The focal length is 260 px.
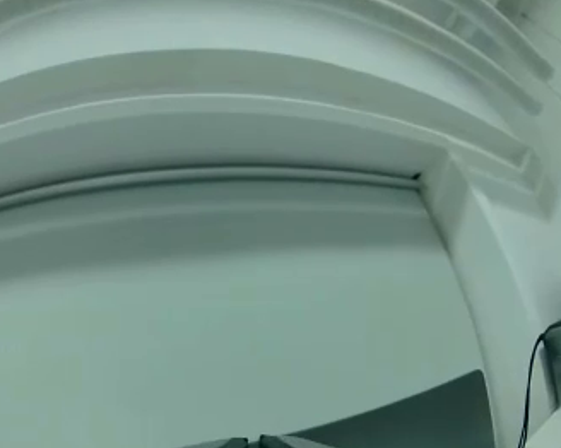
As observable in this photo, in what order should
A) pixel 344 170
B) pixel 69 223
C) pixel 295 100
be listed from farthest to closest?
pixel 344 170 → pixel 295 100 → pixel 69 223

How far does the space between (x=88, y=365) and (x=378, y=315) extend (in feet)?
2.650

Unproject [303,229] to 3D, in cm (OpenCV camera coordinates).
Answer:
(7.3, 1.8, 83.9)

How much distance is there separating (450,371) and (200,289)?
0.834 meters

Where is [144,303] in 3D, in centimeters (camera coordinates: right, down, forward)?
(-34.1, 18.4, 57.4)

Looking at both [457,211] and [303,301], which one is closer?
[303,301]

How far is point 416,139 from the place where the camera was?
39.51 inches

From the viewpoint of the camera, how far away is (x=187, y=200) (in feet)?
2.614

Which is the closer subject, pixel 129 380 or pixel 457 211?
pixel 129 380

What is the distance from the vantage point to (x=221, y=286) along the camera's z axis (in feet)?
2.146

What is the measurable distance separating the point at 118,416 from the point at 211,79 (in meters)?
1.011

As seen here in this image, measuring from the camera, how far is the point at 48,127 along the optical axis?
23.72 inches

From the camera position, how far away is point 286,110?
84.3cm

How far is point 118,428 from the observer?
38.2 centimetres

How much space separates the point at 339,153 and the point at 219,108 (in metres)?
0.449

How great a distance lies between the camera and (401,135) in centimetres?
97.5

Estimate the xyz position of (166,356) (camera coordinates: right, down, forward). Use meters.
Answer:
(-0.267, 0.297, 0.511)

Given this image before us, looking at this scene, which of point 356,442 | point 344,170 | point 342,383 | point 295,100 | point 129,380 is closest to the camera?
point 356,442

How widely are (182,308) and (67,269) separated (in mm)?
350

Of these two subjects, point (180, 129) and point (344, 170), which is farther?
point (344, 170)

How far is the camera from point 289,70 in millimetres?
899

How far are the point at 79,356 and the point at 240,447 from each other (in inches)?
24.85

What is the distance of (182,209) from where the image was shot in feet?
2.533
